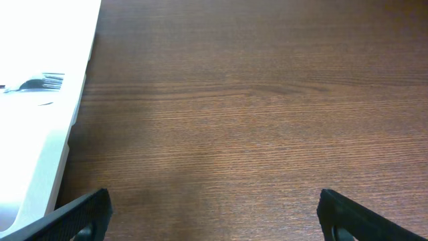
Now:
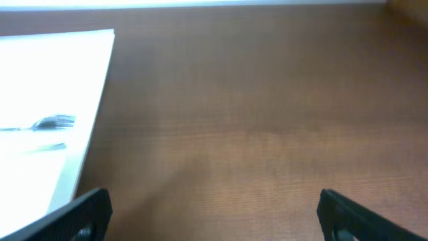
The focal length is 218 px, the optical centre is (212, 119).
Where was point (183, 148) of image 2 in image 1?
[181, 111]
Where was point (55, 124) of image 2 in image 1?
[43, 85]
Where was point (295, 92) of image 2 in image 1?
[302, 52]
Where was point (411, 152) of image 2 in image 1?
[421, 116]
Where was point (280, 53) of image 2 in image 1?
[286, 11]
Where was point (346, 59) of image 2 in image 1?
[358, 18]
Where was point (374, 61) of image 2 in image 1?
[388, 19]
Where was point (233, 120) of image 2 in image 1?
[234, 82]
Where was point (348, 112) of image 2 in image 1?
[357, 74]
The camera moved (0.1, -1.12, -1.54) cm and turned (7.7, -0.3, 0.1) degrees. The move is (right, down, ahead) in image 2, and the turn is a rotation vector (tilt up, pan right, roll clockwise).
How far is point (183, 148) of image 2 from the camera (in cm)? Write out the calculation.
Same point in image 1: (181, 111)
Lens distortion: small
Without the rotation = (181, 111) rotated by (-7.7, 0.3, -0.1) degrees = (182, 140)
Disparity in y = 140 - 148 = -8 px, too small to triangulate
Depth by eye ≈ 25.9 cm
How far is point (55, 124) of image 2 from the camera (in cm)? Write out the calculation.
Same point in image 1: (43, 85)
Lens distortion: small
Without the rotation = (43, 85) rotated by (-7.7, 0.3, -0.1) degrees = (47, 115)
Disparity in y = 115 - 124 = -9 px, too small to triangulate
Depth by eye ≈ 27.0 cm
